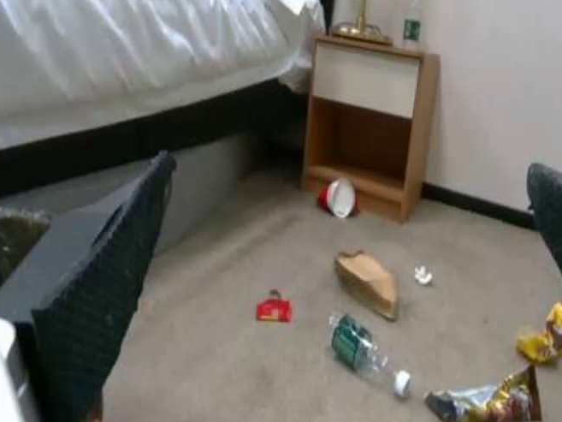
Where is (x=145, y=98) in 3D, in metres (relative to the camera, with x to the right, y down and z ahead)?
(-0.267, -0.169, 0.850)

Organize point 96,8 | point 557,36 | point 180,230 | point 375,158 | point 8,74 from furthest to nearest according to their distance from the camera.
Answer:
point 375,158 → point 557,36 → point 180,230 → point 96,8 → point 8,74

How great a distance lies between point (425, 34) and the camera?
140.8 centimetres

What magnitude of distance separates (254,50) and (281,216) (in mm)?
384

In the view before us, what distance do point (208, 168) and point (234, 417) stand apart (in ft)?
2.12

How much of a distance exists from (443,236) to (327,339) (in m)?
0.62

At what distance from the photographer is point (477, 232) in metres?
1.31

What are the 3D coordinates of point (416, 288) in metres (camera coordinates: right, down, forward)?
(0.326, 0.140, 0.983)

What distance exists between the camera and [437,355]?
0.78 metres

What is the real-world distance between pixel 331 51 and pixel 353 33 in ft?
0.32

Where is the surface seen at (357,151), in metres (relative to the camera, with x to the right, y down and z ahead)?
(0.293, -0.168, 1.548)

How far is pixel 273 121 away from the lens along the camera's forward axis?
136.1 cm

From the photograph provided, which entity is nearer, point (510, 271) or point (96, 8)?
point (96, 8)

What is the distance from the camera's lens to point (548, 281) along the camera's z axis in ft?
3.53

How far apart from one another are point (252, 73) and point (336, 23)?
57.8 cm

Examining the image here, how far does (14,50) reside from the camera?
0.63 metres

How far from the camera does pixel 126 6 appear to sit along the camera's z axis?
2.530 feet

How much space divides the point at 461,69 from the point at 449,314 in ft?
2.48

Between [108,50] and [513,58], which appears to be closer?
[108,50]

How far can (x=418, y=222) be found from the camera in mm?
1338

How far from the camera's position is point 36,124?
0.69 metres

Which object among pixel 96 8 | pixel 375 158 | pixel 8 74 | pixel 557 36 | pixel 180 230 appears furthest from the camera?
pixel 375 158

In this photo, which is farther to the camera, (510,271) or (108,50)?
(510,271)
